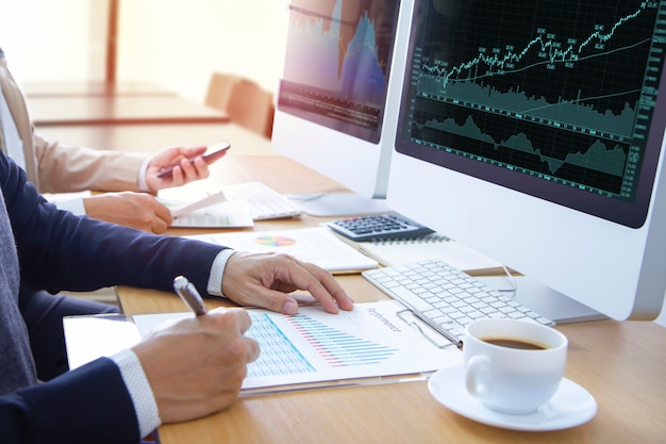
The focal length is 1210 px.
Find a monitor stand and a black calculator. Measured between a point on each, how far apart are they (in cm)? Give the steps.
Monitor stand: pixel (545, 300), depth ≈ 119.1 cm
Black calculator: pixel (379, 227), depth ≈ 140.9 cm
Difference across the image ≈ 17.1 cm
Depth difference = 140.9 − 119.1 = 21.8 cm
Total distance = √(difference across the image² + depth difference²) = √(17.1² + 21.8²) = 27.7 cm
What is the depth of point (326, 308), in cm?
113.8
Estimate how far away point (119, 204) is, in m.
1.391
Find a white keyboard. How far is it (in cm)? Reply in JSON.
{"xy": [446, 296], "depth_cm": 116.5}
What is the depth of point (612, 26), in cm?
104.5
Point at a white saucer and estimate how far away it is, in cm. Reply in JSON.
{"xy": [538, 421], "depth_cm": 94.1}
